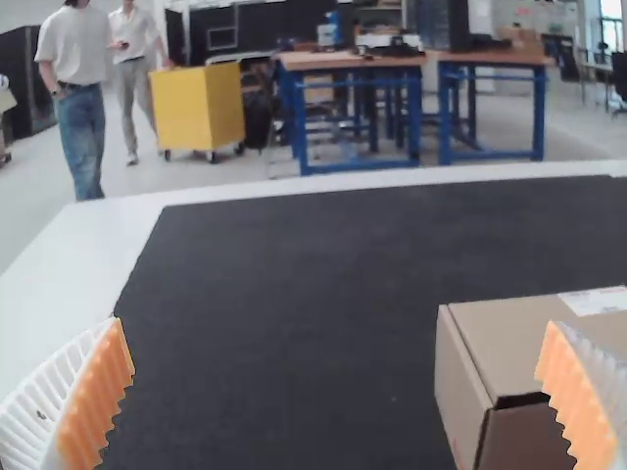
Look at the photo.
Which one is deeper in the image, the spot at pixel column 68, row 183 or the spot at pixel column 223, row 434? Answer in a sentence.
That's the spot at pixel column 68, row 183.

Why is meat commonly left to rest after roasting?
Resting allows the meat to retain more of its juices when it is carved.

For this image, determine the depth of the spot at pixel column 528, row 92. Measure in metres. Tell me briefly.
Roughly 7.04 m.

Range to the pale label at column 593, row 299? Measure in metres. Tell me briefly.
Looks like 0.38 m.

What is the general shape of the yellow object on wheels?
Box-shaped

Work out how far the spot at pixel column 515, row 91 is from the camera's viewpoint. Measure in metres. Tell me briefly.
Somewhere near 7.05 m.

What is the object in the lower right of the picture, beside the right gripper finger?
A cardboard box

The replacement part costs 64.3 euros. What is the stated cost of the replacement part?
64.3 euros

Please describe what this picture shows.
The picture shows a workshop seen from between two ribbed gripper fingers, with a box resting on a dark surface in the foreground and people and workbenches in the background.

